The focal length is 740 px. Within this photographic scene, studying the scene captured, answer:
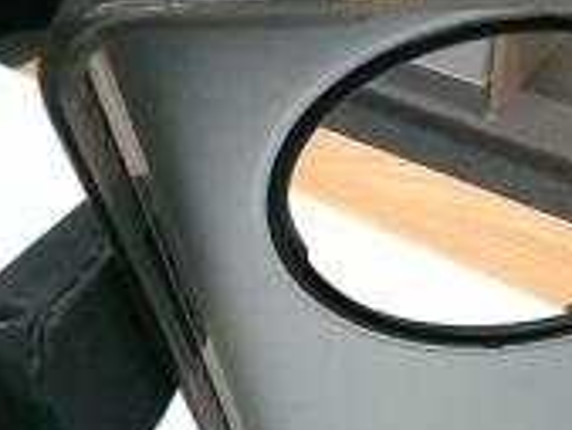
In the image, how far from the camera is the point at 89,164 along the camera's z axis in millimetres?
65

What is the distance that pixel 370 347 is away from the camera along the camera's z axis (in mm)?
81

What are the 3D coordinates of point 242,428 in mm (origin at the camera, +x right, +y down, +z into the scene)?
(-5, 26, 95)

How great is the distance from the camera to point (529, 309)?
0.417 metres

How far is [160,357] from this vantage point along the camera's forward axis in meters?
0.088

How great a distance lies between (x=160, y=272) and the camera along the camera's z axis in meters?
0.075

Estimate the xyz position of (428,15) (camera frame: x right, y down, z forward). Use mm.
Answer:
(10, -15, 52)

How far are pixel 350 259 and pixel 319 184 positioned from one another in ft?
0.338

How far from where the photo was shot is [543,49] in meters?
1.819

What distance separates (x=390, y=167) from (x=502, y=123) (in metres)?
1.206

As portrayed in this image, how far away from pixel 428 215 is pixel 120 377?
1.477ft

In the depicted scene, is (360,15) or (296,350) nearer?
(360,15)

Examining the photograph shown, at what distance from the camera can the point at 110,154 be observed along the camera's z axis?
65 millimetres

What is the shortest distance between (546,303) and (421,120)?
1.316m

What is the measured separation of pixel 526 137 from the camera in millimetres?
1631

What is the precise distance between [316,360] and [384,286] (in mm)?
367

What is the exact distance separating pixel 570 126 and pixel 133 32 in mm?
1740

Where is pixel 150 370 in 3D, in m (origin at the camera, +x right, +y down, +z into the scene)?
(-0.014, 0.017, 0.088)

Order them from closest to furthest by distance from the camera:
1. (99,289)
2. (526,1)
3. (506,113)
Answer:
(526,1), (99,289), (506,113)

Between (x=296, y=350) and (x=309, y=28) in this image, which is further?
(x=296, y=350)

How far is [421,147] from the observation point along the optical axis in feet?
5.372

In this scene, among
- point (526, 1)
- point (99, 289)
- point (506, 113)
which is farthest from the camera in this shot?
point (506, 113)

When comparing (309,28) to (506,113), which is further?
(506,113)
